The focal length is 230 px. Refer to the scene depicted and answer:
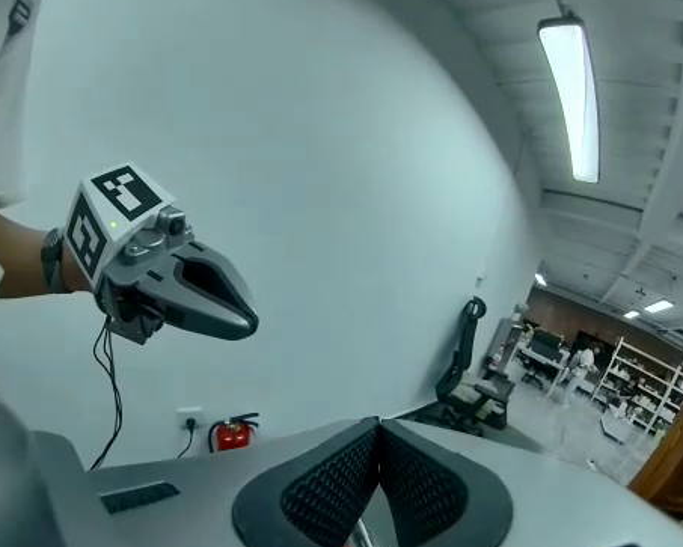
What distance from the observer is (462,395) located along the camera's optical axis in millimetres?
1290

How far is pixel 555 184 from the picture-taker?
1.70 meters

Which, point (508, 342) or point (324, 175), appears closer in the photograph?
point (324, 175)

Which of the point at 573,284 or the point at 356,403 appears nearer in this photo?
the point at 356,403

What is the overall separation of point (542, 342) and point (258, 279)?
5460mm

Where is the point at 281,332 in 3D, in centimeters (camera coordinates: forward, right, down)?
(84.9, -23.3, 21.8)

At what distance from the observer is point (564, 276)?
383.4 cm

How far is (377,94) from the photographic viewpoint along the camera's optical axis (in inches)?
30.29

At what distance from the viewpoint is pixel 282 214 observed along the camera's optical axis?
74.3 cm

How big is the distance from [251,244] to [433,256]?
0.91 metres

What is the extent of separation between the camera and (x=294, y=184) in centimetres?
73.5

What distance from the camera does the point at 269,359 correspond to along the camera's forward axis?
2.786ft

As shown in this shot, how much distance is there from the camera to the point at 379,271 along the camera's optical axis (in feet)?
3.34

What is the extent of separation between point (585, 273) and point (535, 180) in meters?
3.47

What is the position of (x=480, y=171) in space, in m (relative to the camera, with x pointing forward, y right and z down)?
(1.203, 0.819, -0.659)

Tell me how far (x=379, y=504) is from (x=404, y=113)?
1865 millimetres

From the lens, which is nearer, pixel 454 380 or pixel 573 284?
pixel 454 380

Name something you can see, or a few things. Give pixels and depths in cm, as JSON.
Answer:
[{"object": "wall socket", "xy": [189, 413], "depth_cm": 70.7}]
